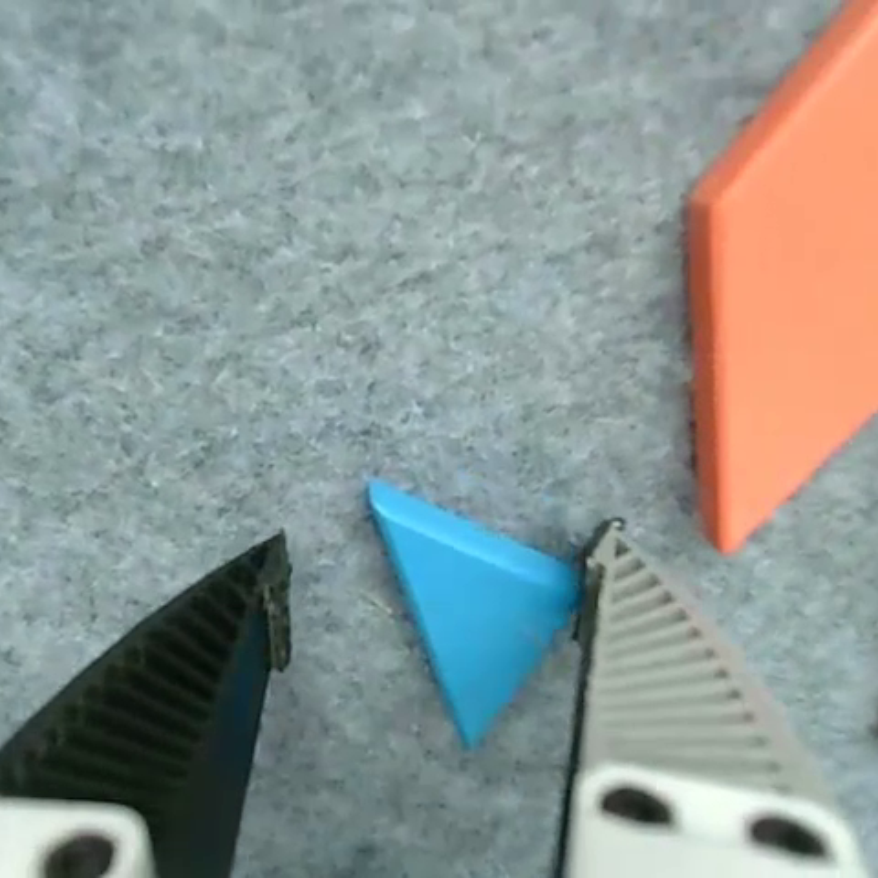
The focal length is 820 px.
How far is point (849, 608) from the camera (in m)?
0.129
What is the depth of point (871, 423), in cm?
11.7
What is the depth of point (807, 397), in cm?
10.5
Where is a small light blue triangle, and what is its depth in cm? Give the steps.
Location: (474, 593)
Edges: (414, 615), (557, 558)
Size in pixels = √((557 - 414)² + (615 - 558)²) = 154 px
Physical size ≈ 2.2 cm
Depth = focal length × physical size / size in pixels = 820 × 2.2 / 154 = 11.7 cm
